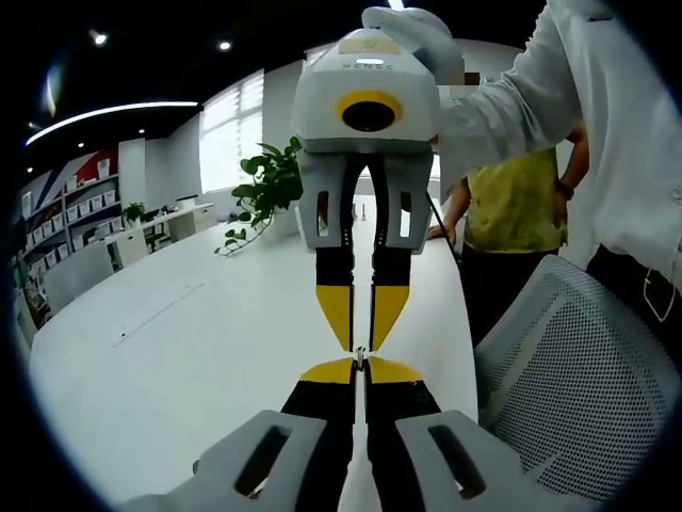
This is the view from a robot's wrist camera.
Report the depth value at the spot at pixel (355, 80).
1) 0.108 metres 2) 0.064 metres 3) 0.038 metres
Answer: 2) 0.064 metres
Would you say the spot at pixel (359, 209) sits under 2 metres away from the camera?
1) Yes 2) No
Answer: 1) Yes
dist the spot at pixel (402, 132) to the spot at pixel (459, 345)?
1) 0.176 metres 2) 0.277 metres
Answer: 2) 0.277 metres
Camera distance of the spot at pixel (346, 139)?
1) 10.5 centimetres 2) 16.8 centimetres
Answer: 1) 10.5 centimetres
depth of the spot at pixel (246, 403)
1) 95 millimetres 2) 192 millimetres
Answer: 2) 192 millimetres
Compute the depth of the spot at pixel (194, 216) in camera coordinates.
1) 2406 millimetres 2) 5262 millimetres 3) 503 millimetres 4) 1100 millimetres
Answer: 1) 2406 millimetres
